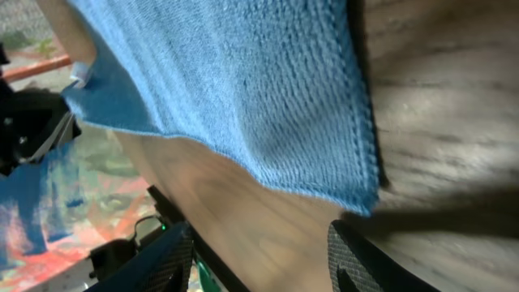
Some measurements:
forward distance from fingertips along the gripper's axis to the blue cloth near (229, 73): 2 centimeters
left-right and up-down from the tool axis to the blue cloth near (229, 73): 1 centimeter to the left and 6 centimeters up
